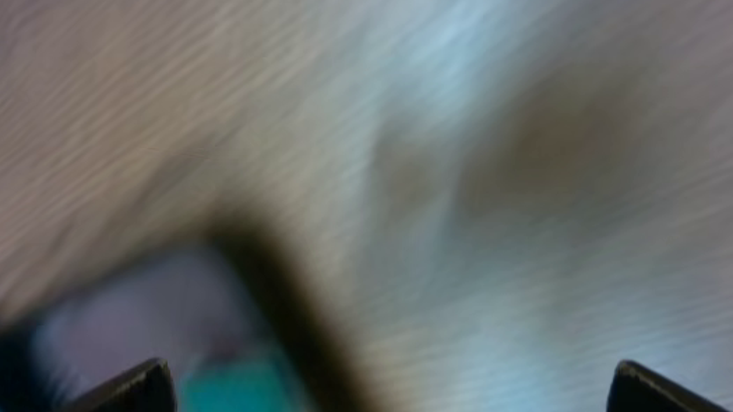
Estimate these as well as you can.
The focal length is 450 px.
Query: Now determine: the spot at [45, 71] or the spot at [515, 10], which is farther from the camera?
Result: spot at [45, 71]
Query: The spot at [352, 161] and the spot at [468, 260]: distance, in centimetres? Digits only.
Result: 6.6
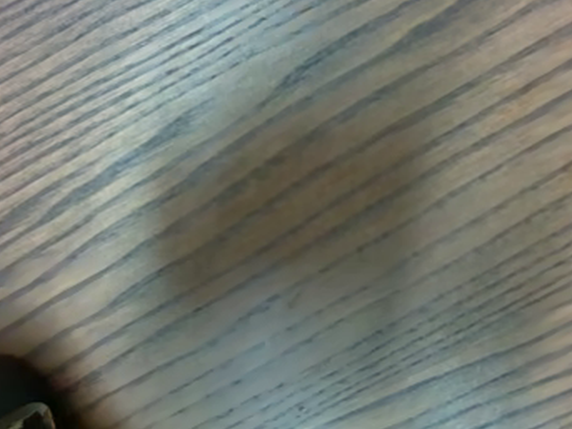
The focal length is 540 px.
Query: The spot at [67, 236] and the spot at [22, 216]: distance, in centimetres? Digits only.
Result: 1.6
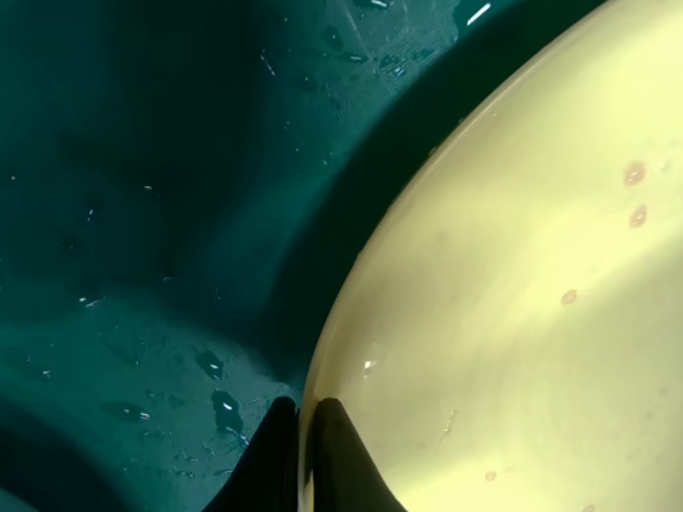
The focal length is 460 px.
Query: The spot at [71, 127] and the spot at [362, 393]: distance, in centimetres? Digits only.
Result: 7.7
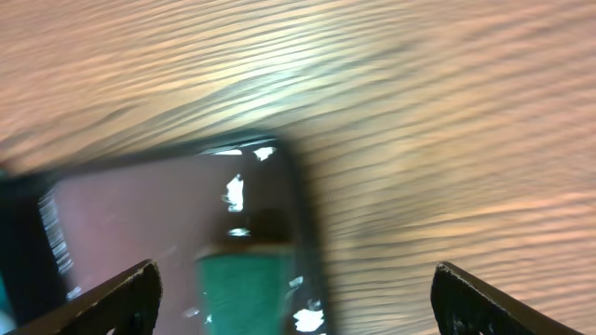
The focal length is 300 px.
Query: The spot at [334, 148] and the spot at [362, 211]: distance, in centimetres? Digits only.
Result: 4.7
